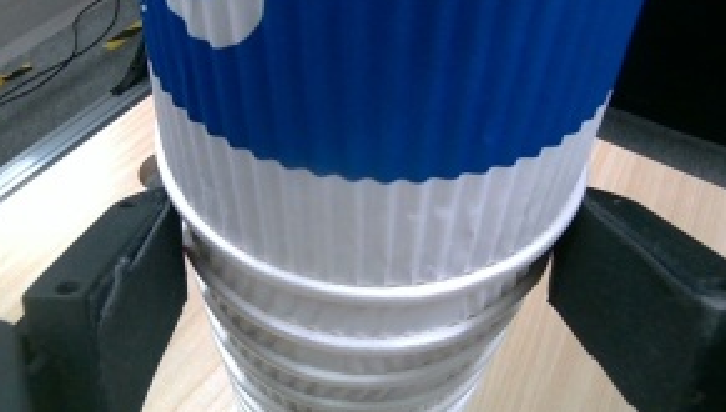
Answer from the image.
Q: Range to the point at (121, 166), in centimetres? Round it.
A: It's roughly 45 centimetres from the lens.
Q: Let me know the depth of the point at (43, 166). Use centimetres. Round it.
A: It's about 126 centimetres away.
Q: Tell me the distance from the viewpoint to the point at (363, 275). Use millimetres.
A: I'd estimate 71 millimetres.
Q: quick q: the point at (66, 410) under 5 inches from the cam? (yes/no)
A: yes
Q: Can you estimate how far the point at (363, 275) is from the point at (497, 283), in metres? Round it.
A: About 0.02 metres, straight-line.
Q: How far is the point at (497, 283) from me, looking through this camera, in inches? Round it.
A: The depth is 3 inches.
